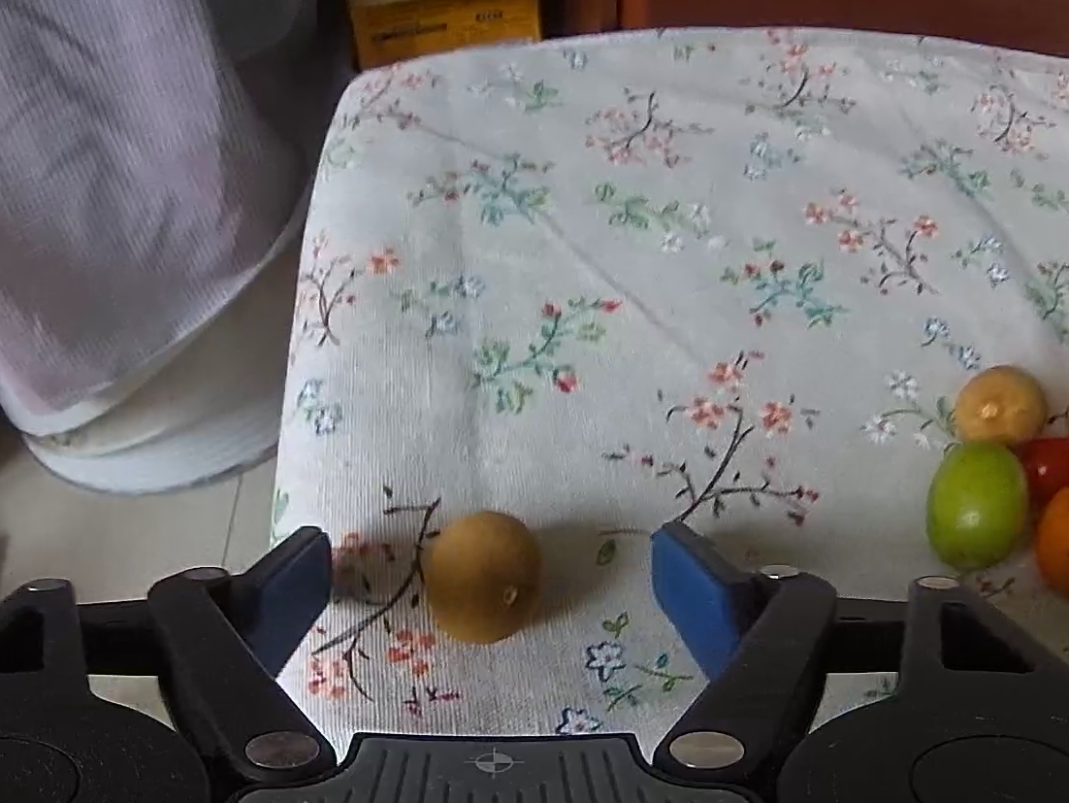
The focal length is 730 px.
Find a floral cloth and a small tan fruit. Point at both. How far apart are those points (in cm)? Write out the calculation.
Floral cloth: pixel (610, 286), depth ≈ 23.4 cm
Small tan fruit: pixel (481, 567), depth ≈ 14.7 cm
Difference across the image ≈ 7.8 cm
Depth difference = 23.4 − 14.7 = 8.7 cm
Straight-line distance = √(difference across the image² + depth difference²) = √(7.8² + 8.7²) = 11.7 cm
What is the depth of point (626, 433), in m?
0.196
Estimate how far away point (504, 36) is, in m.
0.473
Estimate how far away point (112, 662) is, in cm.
8.1
